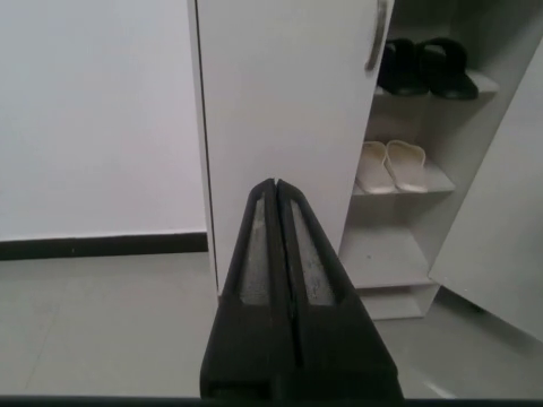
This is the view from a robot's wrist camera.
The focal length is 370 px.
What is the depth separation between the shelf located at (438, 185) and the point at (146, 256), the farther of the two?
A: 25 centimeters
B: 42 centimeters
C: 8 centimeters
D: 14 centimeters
A
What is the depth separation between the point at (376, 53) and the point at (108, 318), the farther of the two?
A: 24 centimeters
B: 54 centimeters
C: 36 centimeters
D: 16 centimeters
C
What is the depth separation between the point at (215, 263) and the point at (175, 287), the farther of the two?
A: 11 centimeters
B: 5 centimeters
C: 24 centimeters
C
